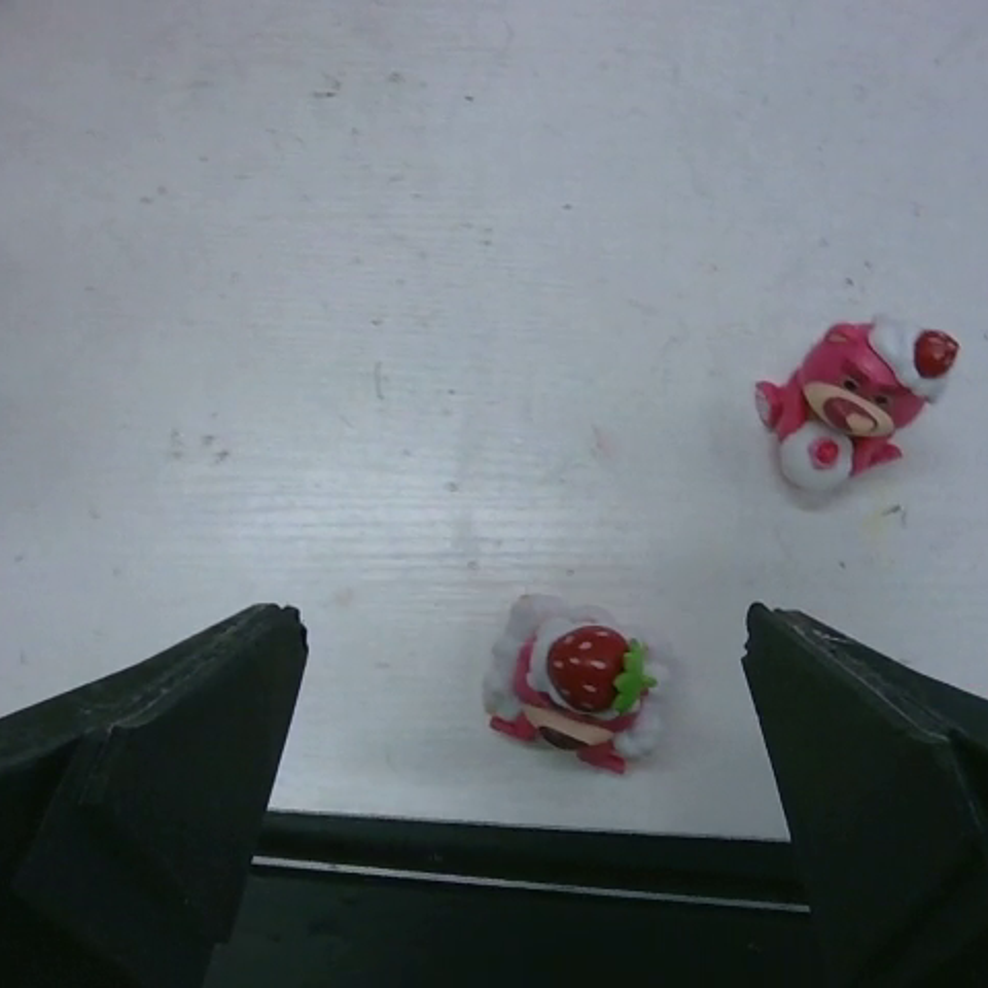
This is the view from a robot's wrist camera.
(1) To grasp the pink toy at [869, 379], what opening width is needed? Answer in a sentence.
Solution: I'd say 1.3 inches.
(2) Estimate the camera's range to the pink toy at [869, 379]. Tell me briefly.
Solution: 8.8 inches or so.
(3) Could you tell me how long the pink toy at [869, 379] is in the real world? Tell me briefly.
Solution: About 2.3 inches, I think.
